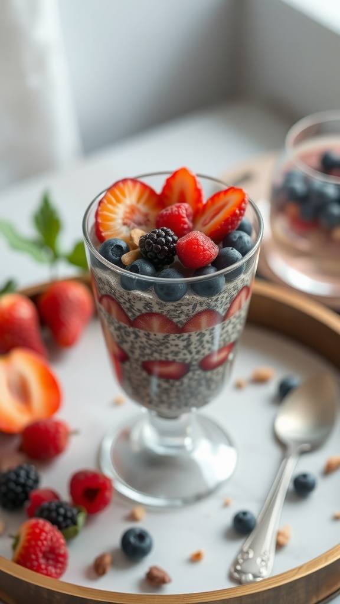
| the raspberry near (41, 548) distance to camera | 44.3cm |
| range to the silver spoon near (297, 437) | 50.6cm |
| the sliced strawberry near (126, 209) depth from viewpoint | 44.8cm |
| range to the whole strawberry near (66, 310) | 55.1cm |
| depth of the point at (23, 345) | 54.6cm |
